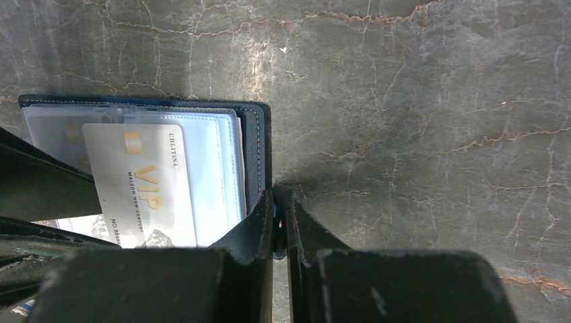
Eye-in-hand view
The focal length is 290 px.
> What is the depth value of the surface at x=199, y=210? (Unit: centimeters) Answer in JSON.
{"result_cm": 15.9}
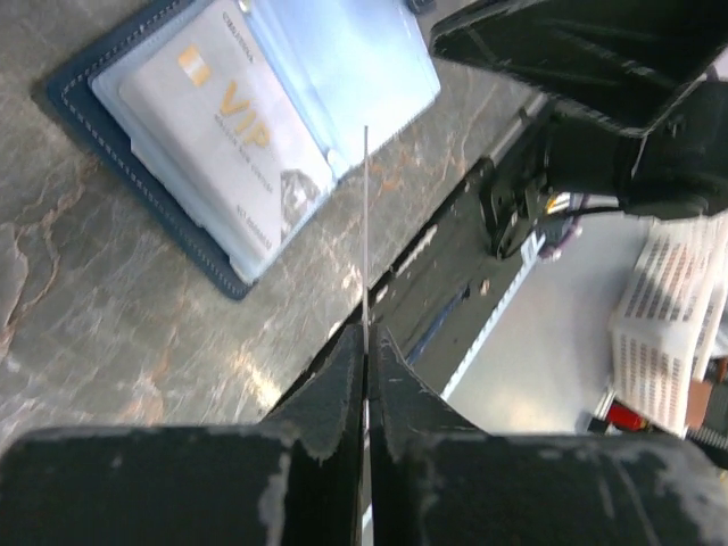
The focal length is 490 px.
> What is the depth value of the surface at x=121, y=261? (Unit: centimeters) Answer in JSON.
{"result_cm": 17.4}
